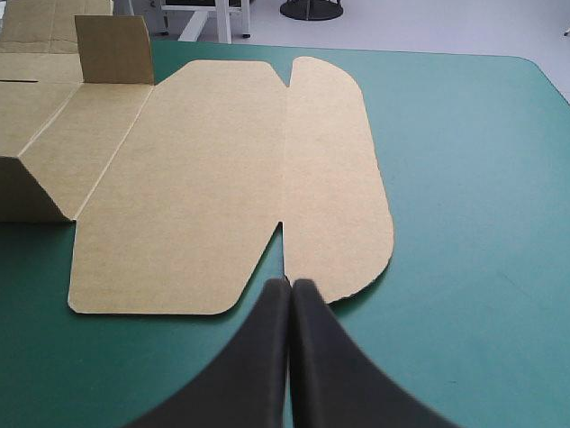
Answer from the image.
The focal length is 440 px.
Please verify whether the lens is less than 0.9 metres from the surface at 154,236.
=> yes
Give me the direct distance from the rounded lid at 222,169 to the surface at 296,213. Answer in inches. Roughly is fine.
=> Approximately 4 inches.
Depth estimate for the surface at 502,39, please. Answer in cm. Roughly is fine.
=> Around 257 centimetres.
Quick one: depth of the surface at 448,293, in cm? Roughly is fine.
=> 34 centimetres, roughly.
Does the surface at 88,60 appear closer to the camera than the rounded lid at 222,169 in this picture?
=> no
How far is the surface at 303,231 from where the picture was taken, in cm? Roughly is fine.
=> It's roughly 39 centimetres from the lens.
